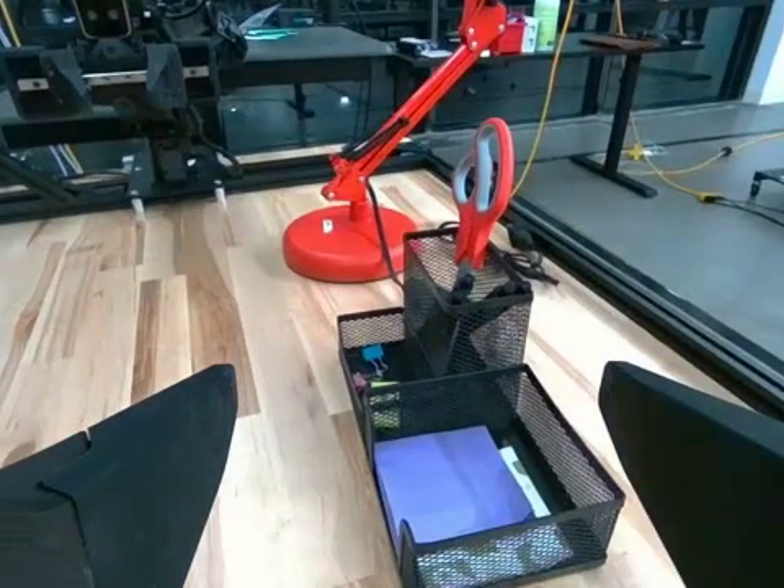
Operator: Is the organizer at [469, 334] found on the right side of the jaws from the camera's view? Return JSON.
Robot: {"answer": true}
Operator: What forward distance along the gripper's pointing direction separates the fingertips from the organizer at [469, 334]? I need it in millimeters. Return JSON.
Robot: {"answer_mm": 193}
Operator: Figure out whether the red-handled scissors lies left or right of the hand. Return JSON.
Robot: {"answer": "right"}
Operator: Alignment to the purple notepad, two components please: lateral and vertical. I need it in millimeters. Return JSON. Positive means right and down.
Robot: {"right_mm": 31, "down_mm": 149}
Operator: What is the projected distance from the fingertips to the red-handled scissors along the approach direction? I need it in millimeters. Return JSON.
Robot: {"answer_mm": 261}
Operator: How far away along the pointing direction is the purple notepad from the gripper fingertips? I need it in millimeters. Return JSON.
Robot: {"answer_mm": 142}
